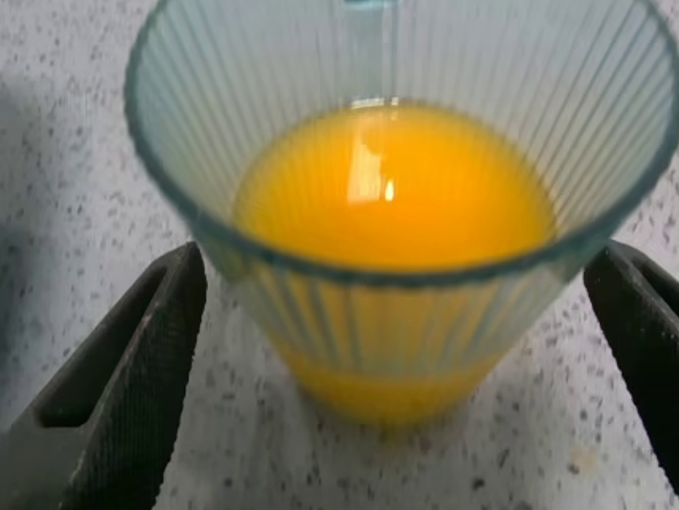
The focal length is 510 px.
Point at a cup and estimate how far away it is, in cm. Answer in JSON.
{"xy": [398, 336], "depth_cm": 7.2}
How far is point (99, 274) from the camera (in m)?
0.19
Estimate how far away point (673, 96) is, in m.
0.07
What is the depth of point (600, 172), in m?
0.09
